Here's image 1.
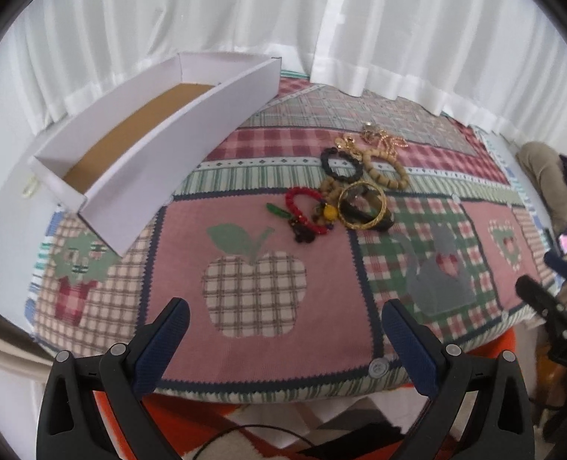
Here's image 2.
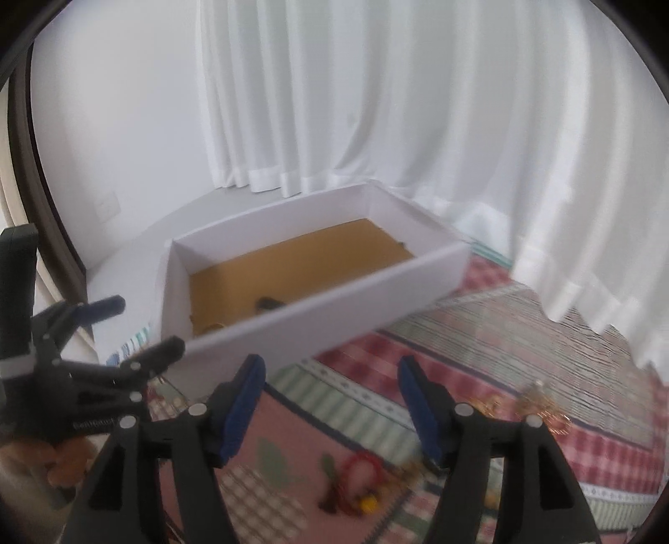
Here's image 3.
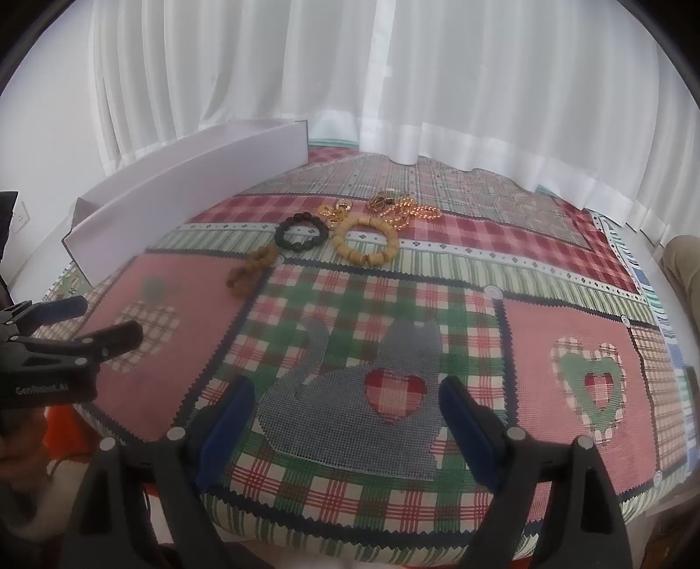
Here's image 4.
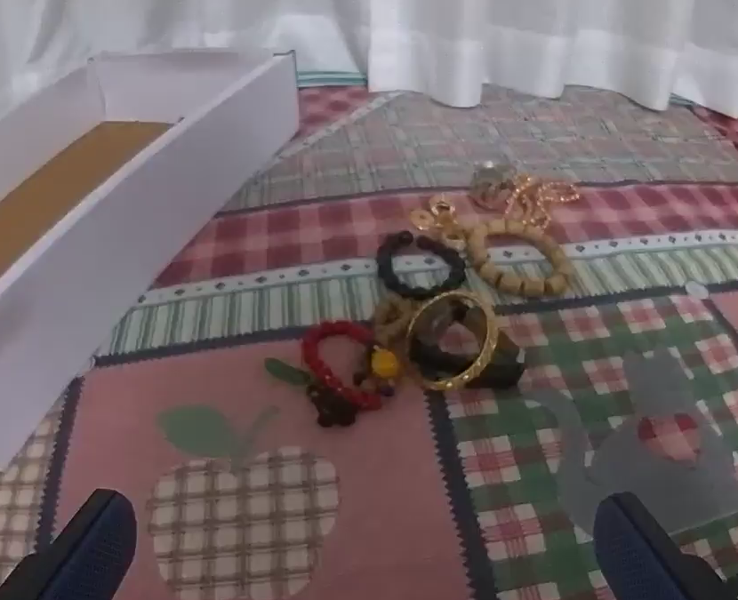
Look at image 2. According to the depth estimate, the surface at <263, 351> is 30.0 cm from the camera.
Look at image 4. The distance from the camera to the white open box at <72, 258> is 33.5 cm.
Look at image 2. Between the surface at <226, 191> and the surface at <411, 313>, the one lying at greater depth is the surface at <226, 191>.
